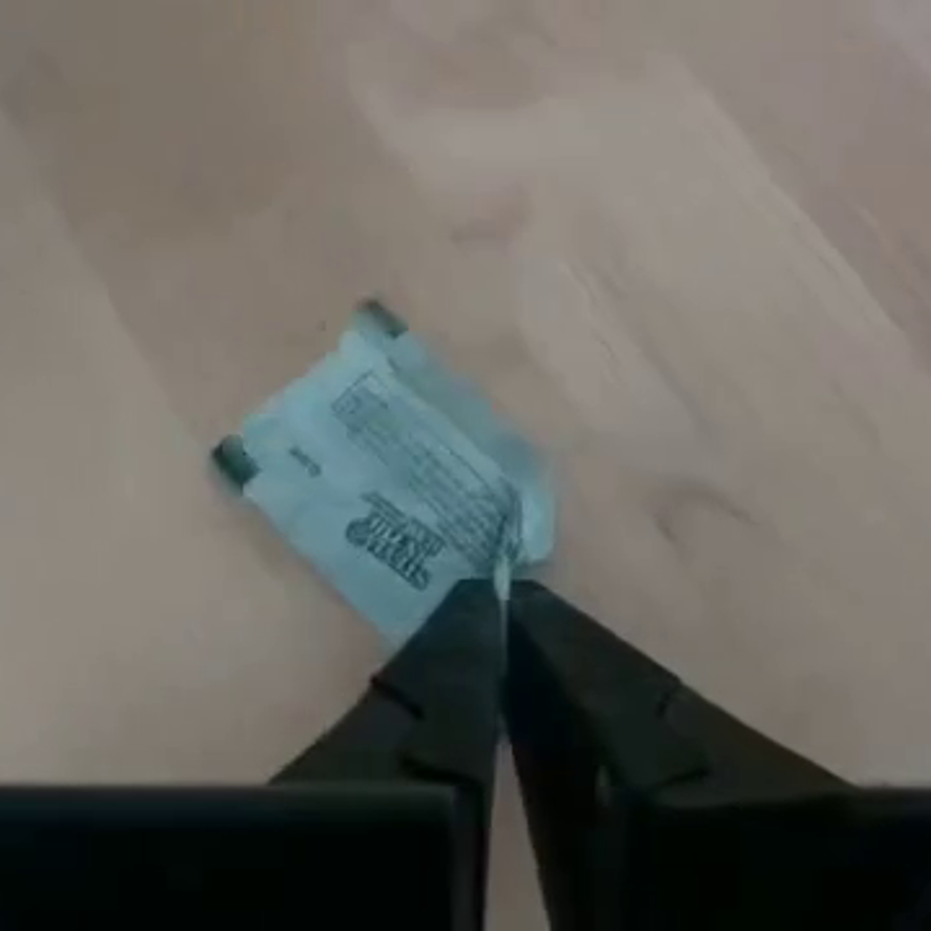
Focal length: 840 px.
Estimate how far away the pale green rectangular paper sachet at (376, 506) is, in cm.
11.8
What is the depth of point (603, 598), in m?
0.114
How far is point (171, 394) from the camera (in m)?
0.122
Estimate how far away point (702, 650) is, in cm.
11.3
